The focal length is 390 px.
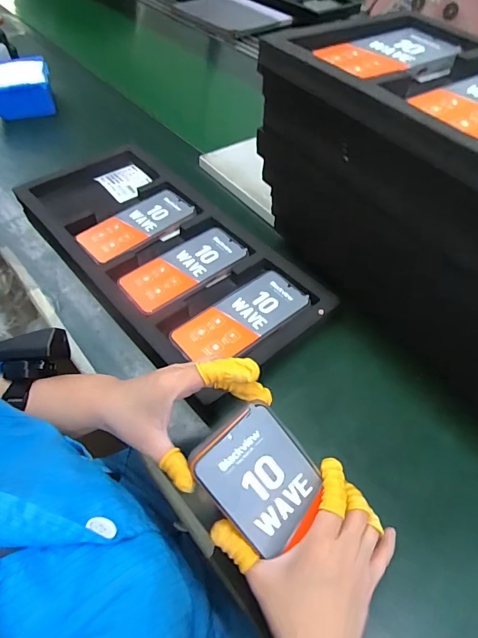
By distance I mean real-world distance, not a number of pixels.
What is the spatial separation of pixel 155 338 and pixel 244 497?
0.219m

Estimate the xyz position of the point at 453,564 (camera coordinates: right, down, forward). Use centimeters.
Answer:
(19.5, 22.2, 35.7)

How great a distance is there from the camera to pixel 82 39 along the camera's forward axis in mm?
1295

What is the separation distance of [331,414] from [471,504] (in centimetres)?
15.5

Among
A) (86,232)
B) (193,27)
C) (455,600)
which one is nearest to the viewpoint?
(455,600)

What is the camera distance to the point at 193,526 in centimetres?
36.3

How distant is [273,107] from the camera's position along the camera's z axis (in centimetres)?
42.5

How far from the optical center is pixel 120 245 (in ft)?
1.853

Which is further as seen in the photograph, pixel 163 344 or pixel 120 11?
pixel 120 11

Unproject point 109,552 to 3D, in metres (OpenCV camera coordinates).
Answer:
(-0.082, 0.148, 0.250)

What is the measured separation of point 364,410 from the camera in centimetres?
43.2

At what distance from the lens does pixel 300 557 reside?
0.926 ft

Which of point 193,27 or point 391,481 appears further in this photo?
point 193,27

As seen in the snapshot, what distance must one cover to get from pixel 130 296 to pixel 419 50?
42.4 centimetres

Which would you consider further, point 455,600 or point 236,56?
point 236,56

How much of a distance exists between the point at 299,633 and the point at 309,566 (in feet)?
0.126

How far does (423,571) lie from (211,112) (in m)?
1.136

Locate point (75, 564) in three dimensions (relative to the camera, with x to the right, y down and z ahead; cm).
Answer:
(-9.6, 14.5, 23.3)

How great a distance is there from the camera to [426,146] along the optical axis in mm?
290

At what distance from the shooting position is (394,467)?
1.313 feet

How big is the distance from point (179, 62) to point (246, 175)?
74.0 centimetres

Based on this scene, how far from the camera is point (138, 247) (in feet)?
1.861

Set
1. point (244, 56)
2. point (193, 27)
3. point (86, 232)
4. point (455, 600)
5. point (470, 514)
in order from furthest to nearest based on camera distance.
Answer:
1. point (193, 27)
2. point (244, 56)
3. point (86, 232)
4. point (470, 514)
5. point (455, 600)
